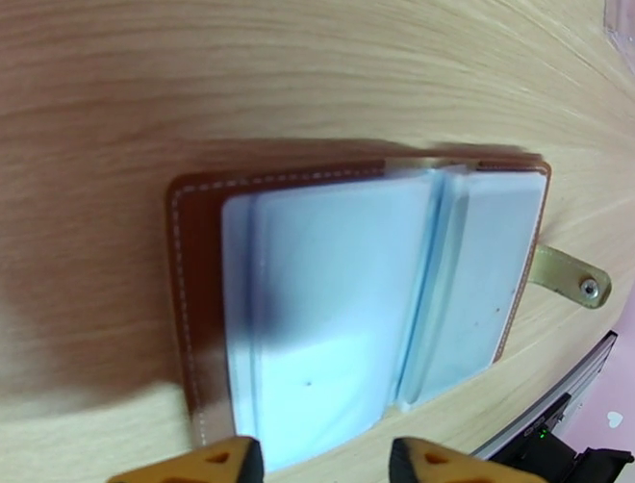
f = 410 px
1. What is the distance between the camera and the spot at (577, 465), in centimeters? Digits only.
30.5
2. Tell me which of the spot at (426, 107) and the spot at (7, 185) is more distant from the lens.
spot at (426, 107)
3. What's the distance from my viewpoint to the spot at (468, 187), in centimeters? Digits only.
11.6
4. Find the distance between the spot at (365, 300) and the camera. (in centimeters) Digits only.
10.6
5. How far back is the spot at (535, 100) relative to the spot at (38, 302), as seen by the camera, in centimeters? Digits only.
6.6
